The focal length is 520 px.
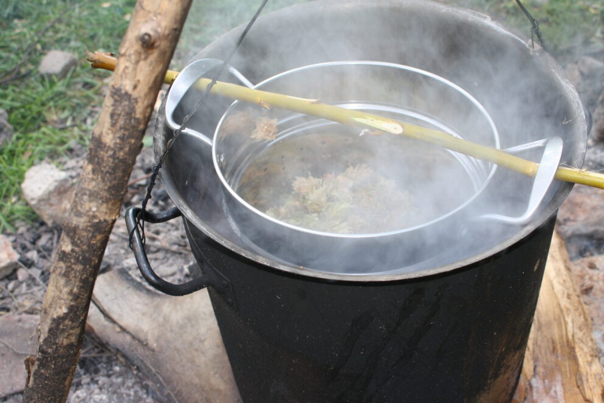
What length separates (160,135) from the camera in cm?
150

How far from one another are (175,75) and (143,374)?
1.23 meters

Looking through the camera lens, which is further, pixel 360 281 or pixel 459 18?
pixel 459 18

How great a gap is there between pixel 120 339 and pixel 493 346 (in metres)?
1.49

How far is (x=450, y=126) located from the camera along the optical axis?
6.56ft

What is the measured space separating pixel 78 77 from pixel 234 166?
2.30 m

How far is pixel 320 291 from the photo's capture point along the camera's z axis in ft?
4.00

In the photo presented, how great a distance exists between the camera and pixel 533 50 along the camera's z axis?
1.67m

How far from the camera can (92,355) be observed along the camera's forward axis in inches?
88.1

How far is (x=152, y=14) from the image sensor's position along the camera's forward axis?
103cm

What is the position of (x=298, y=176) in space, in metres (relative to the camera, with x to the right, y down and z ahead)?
(-0.02, -0.10, 1.97)

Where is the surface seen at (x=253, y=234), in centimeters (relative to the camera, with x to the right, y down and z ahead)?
(-13, 9, 141)

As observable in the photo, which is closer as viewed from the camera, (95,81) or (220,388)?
(220,388)

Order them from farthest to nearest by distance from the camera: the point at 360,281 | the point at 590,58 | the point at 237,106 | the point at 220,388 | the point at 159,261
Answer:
the point at 590,58
the point at 159,261
the point at 220,388
the point at 237,106
the point at 360,281

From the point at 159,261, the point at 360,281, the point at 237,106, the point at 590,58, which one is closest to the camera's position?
the point at 360,281

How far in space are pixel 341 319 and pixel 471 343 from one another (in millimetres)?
396

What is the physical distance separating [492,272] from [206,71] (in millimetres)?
1002

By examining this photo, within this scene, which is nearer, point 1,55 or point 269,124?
point 269,124

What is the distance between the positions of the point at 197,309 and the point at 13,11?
126 inches

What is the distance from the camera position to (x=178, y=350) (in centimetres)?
211

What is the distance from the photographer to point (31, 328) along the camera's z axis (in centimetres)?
228

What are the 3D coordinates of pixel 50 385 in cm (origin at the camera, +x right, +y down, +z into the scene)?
(-67, 49, 137)

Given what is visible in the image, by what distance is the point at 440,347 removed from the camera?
1346mm
